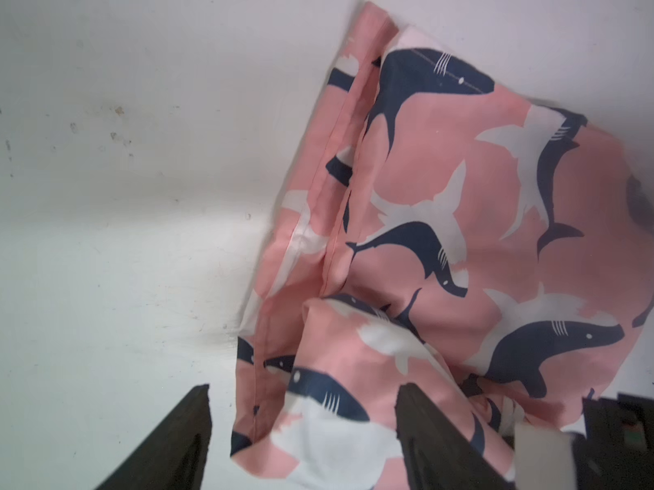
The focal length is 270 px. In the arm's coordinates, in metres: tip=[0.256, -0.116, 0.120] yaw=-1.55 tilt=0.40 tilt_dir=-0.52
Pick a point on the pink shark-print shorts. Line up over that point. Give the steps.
Pink shark-print shorts: at (463, 264)
Going straight down, the gripper lands at: (277, 297)
Gap right in the image ≈ 0.151 m
Gap up in the image ≈ 0.017 m
Image right, in the arm's axes = (cos(yaw), sin(yaw)) = (cos(-1.55), sin(-1.55)) = (0.021, -1.000)
Image up, in the arm's axes = (-sin(yaw), cos(yaw)) = (1.000, 0.021)
Move = gap right * image right + gap up * image up = 0.151 * (0.021, -1.000) + 0.017 * (1.000, 0.021) = (0.020, -0.151) m
New position = tip + move = (0.256, -0.116) + (0.020, -0.151) = (0.276, -0.267) m
Distance to move = sqrt(0.020^2 + (-0.151)^2) = 0.152 m
Lined up before moving (within 0.02 m)? 0.152 >= 0.02, so no
